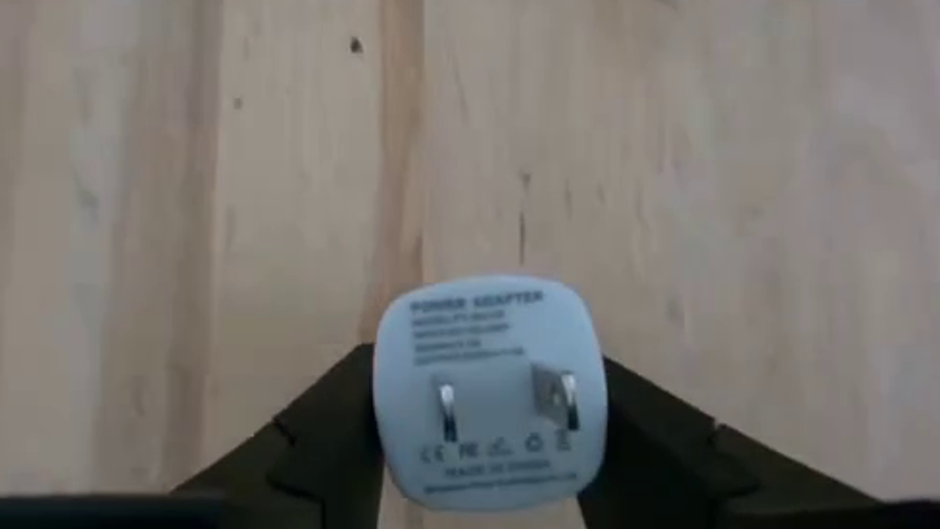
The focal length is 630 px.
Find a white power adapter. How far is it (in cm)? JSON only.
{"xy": [491, 391], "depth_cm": 8.2}
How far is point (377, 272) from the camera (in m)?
0.14
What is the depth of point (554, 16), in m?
0.15
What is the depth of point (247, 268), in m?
0.14
